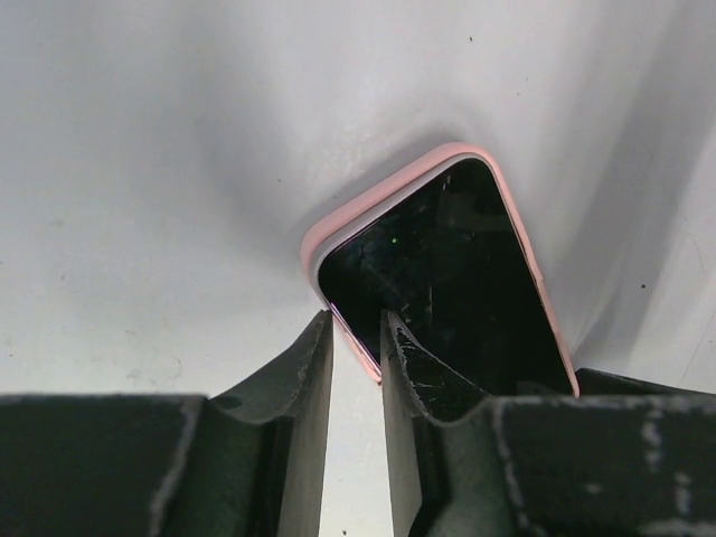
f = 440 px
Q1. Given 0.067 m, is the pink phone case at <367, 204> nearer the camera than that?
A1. no

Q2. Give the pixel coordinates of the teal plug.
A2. can't see any teal plug

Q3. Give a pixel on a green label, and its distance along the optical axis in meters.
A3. not in this picture

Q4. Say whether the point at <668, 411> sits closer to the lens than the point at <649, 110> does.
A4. yes

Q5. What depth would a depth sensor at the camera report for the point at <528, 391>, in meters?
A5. 0.177

